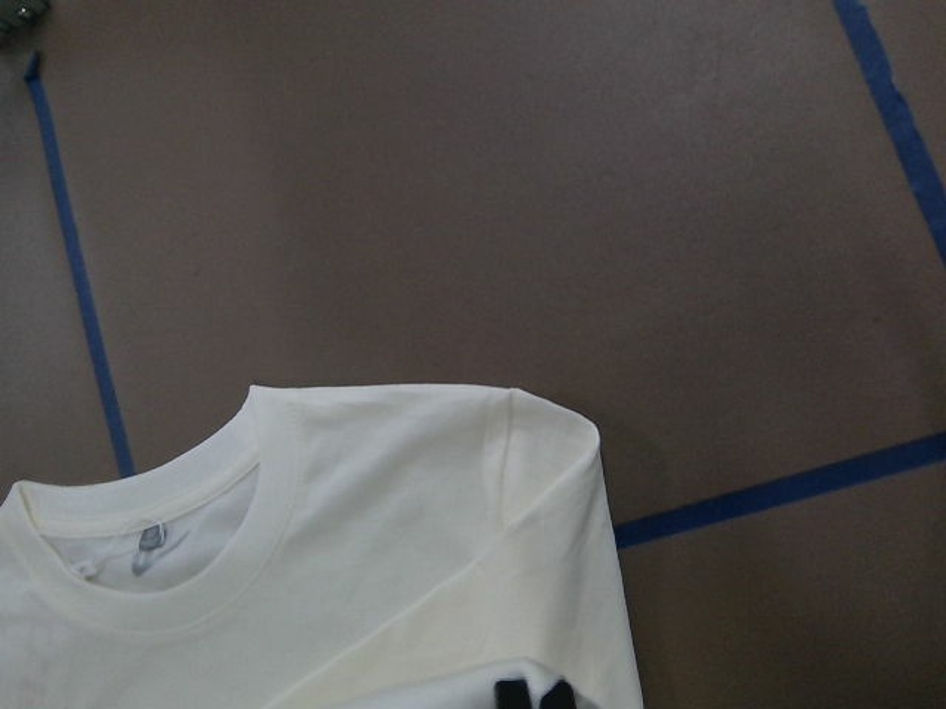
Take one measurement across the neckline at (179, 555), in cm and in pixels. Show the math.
Physical size ≈ 7.8 cm
Endpoints: (145, 471), (205, 617)
Size in pixels = √((205 − 145)² + (617 − 471)²) = 158 px
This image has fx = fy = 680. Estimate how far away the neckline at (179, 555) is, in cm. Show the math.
Depth = focal length × physical size ÷ size in pixels = 680 × 7.8 ÷ 158 = 33.6 cm
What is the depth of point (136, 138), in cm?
36.7
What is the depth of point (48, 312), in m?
0.376
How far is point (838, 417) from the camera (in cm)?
26.2
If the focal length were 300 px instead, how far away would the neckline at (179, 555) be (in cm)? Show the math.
Depth = focal length × physical size ÷ size in pixels = 300 × 7.8 ÷ 158 = 14.8 cm
